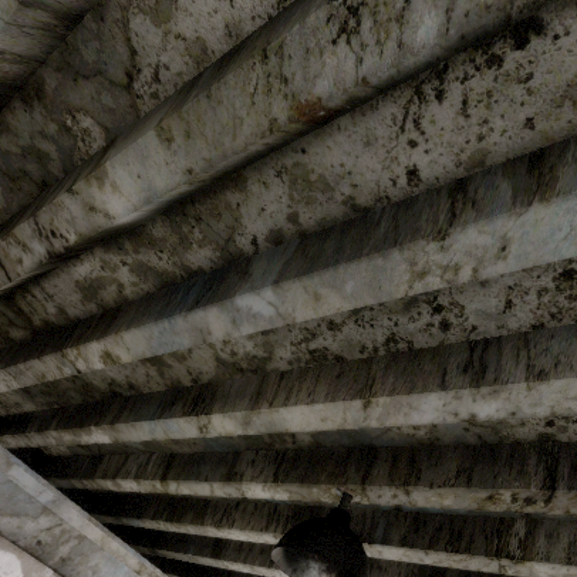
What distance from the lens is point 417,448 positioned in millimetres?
1850

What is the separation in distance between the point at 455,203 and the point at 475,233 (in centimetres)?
11

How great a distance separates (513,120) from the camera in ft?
3.42

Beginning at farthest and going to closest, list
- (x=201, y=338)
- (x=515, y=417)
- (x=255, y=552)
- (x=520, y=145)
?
(x=255, y=552), (x=201, y=338), (x=515, y=417), (x=520, y=145)

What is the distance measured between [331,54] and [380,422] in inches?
46.3

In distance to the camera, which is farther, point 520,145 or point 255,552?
point 255,552

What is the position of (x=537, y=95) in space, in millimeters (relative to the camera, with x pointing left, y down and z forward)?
(-546, -414, 997)

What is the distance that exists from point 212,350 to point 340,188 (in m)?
1.05

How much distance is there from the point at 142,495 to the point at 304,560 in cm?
222

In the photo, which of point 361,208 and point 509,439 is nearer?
point 361,208

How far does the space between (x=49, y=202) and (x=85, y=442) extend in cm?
187

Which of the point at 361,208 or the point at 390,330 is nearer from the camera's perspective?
the point at 361,208

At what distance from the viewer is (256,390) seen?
1.98 metres

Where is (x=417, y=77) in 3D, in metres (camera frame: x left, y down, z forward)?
(-0.30, -0.48, 1.09)

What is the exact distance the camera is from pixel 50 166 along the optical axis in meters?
1.81

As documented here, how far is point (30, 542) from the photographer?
10.6 feet

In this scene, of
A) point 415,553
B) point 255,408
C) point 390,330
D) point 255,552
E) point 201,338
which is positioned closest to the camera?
point 390,330

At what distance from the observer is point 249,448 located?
2.48 m

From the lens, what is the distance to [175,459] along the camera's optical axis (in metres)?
2.88

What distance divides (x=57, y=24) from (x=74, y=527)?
132 inches

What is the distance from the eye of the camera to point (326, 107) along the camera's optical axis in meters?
1.08

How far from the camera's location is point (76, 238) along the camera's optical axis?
1716 millimetres

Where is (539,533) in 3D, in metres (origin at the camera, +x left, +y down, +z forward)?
(-1.09, 1.06, 1.77)
